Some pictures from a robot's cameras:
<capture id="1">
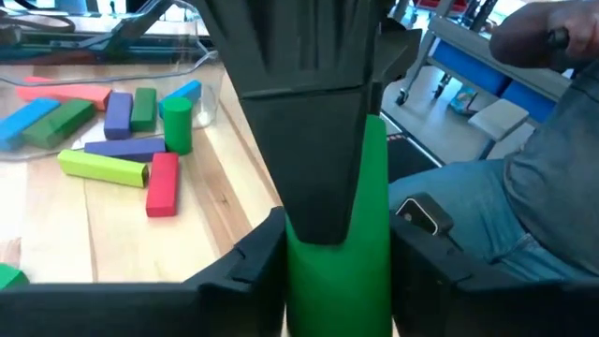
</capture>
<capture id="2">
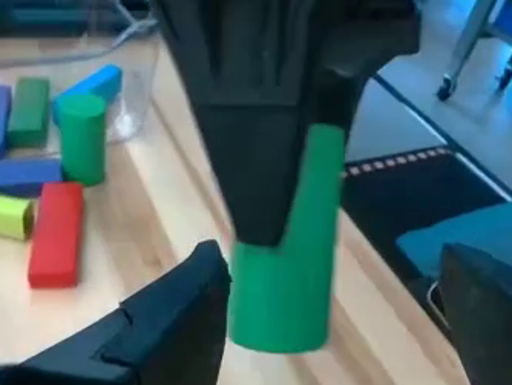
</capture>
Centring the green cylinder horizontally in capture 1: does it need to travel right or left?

Right

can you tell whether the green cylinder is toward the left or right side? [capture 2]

Left

